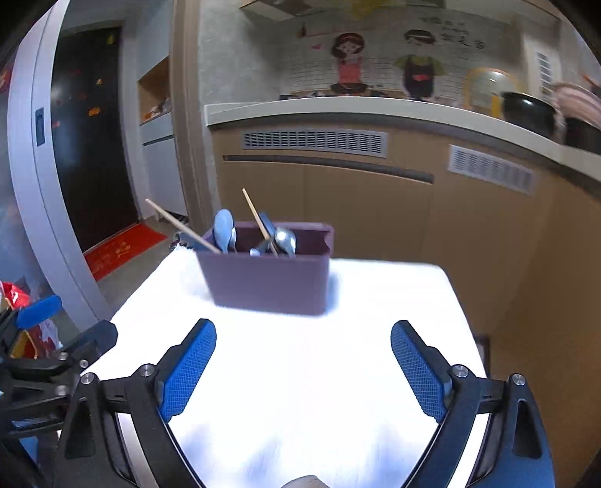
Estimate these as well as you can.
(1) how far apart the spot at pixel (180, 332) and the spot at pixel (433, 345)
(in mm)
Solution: 354
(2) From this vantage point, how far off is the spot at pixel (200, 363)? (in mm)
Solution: 86
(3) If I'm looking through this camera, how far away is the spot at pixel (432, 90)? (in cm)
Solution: 84.9
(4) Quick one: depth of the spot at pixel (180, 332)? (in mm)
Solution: 292
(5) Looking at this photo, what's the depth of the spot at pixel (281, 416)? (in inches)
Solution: 7.7
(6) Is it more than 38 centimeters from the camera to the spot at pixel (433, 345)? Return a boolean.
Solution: false
